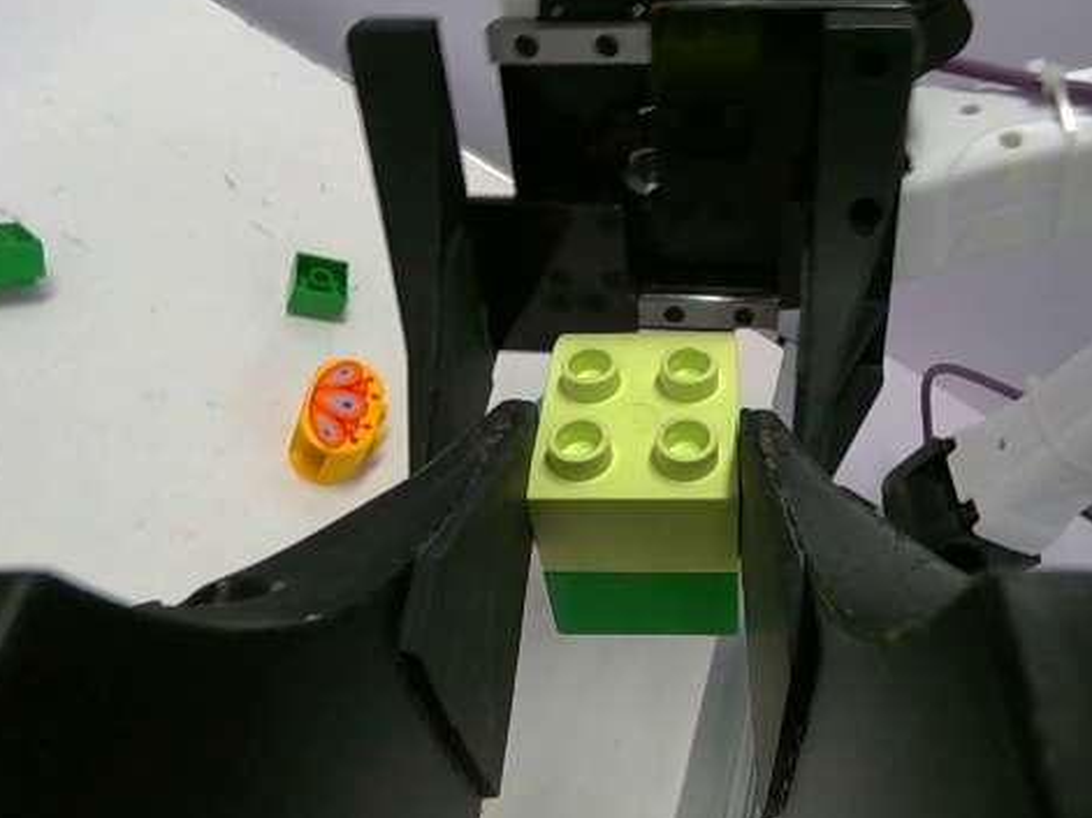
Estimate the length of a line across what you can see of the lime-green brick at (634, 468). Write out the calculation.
Real size ≈ 3.9 cm
Edges: (634, 334), (634, 571)
Size in pixels = 571 - 334 = 237 px
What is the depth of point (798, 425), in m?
0.203
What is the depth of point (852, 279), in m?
0.204
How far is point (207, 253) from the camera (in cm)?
54.4
